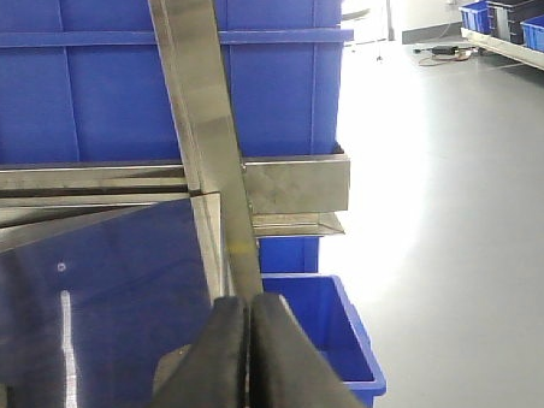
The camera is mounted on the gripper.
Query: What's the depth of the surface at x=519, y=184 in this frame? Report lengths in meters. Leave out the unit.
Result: 2.412
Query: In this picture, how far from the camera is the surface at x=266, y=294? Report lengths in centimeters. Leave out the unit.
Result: 12.1
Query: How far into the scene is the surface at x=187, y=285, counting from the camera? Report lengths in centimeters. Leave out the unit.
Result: 47.9
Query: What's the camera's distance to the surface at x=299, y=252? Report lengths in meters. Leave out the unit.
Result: 1.332
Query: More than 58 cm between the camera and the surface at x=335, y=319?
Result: Yes.
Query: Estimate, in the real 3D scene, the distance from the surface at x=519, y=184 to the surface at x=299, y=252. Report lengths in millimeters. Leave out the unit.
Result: 1427
